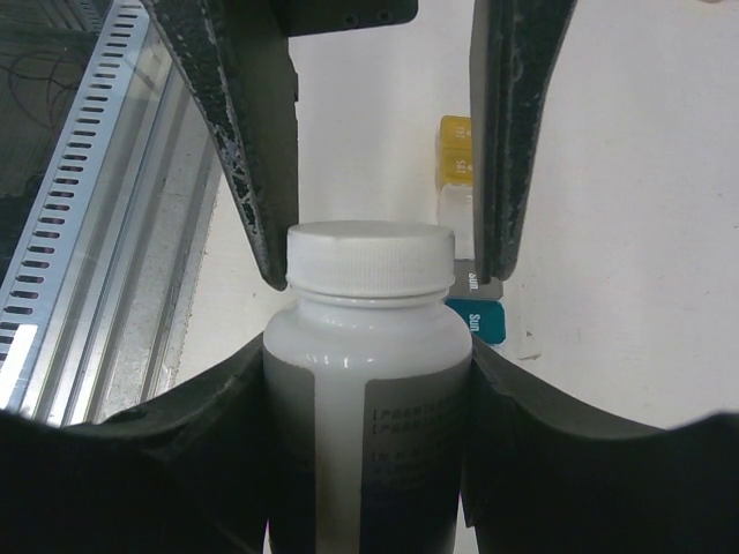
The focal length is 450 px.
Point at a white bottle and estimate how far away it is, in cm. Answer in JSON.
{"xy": [367, 357], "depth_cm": 9.0}
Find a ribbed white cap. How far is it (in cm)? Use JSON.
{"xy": [337, 259], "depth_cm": 9.2}
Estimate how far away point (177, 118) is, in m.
0.353
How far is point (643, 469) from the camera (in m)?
0.045
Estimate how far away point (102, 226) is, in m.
0.319
